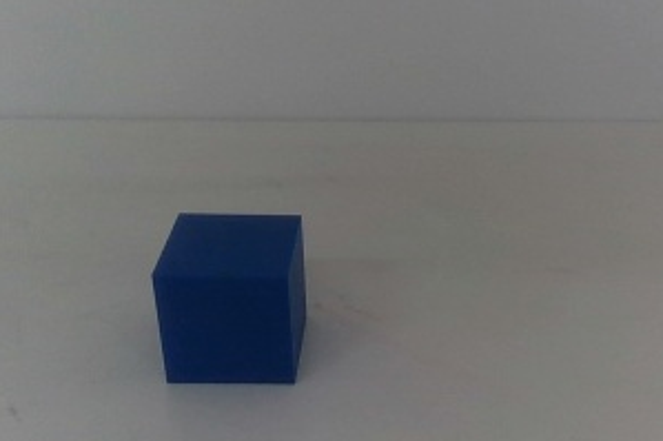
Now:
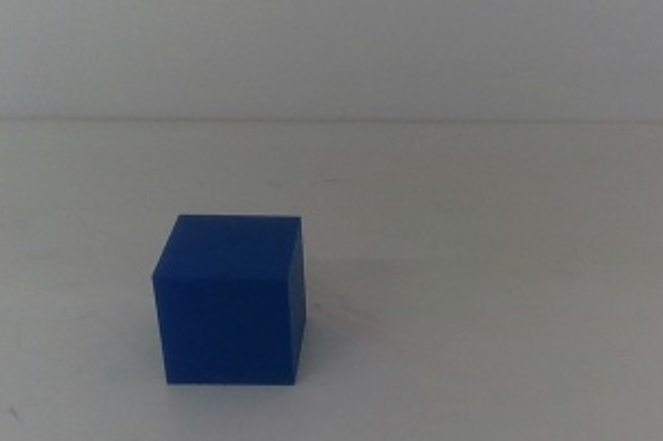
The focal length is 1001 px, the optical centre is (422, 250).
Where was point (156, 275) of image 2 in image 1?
[156, 274]
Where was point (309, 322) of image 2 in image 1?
[309, 321]
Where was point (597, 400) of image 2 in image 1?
[599, 400]
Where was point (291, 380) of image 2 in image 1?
[292, 379]
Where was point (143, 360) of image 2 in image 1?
[143, 359]
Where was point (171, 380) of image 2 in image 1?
[172, 379]
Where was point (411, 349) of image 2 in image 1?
[412, 348]
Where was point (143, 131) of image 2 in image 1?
[143, 130]
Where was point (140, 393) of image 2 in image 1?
[141, 392]
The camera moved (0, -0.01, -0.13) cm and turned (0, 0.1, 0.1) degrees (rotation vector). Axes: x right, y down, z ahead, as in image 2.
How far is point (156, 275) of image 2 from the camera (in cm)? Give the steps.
Match in image 1: (156, 274)
Lens distortion: small
Corrected for the turn = (156, 274) rotated by (0, -0.1, -0.1) degrees = (154, 274)
Disparity in x = 154 - 156 = -2 px, too small to triangulate
Depth by eye ~ 37.9 cm
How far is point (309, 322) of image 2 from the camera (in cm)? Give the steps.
Match in image 1: (309, 321)
Lens distortion: small
Corrected for the turn = (309, 321) rotated by (0, -0.1, -0.1) degrees = (307, 321)
Disparity in x = 307 - 309 = -2 px, too small to triangulate
Depth by eye ~ 45.2 cm
